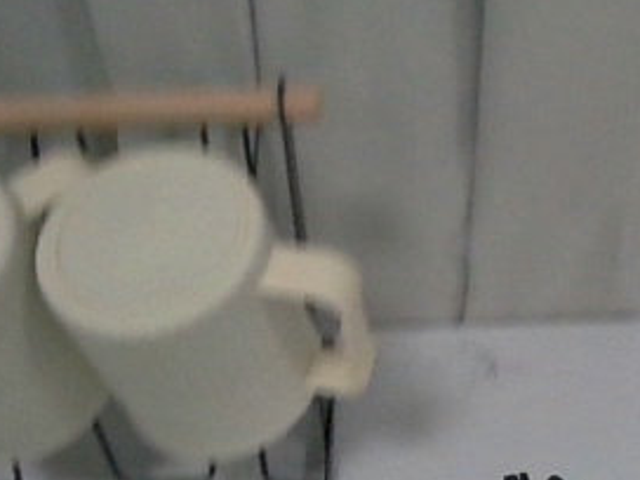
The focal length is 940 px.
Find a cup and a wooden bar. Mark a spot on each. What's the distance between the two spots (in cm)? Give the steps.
Cup: pixel (165, 274), depth ≈ 28.7 cm
Wooden bar: pixel (191, 107), depth ≈ 34.9 cm
Gap across the image ≈ 6.3 cm
Depth gap = 34.9 - 28.7 = 6.2 cm
Total distance = √(gap across the image² + depth gap²) = √(6.3² + 6.2²) = 8.8 cm
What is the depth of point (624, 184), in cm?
44.9
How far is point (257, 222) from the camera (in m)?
0.296
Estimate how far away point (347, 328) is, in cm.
31.2
